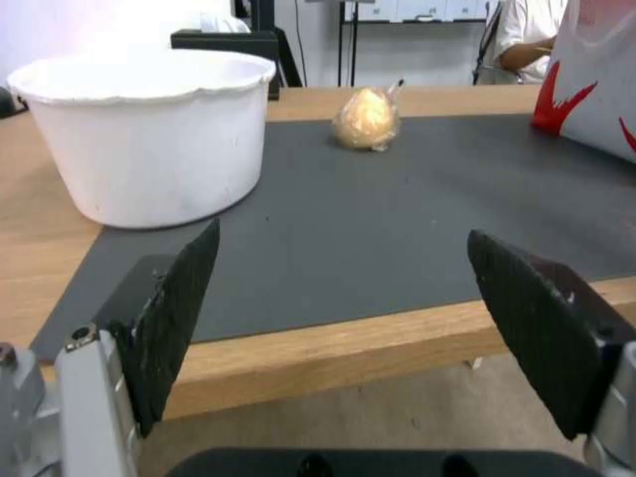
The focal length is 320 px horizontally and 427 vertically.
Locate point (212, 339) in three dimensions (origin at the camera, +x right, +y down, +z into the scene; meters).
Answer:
(-0.064, 0.046, 0.198)

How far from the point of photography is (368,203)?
0.332m

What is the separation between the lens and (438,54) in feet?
10.452

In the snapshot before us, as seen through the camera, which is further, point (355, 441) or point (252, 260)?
point (355, 441)

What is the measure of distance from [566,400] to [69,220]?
0.362m

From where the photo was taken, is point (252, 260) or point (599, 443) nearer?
point (599, 443)

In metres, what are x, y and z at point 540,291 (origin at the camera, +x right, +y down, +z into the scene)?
(0.062, 0.011, 0.089)

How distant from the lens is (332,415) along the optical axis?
3.507ft

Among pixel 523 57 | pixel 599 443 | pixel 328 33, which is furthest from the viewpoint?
pixel 328 33

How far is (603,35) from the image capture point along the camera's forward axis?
16.29 inches

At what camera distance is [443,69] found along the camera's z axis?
128.30 inches

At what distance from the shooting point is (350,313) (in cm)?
21.8

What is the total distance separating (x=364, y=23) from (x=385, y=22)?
180 millimetres

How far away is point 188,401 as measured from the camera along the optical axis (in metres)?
0.182

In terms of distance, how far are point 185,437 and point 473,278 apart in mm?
1063

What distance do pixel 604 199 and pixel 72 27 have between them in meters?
0.927

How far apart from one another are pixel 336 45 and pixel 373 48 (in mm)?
373

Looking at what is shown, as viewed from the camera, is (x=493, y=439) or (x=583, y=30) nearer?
(x=583, y=30)

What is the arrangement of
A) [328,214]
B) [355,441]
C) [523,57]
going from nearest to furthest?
[328,214] < [355,441] < [523,57]

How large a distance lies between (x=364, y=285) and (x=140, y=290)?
174 millimetres

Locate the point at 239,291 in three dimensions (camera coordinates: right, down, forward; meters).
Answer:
(-0.055, 0.028, 0.230)

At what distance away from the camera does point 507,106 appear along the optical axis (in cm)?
67.7

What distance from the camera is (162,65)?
398mm
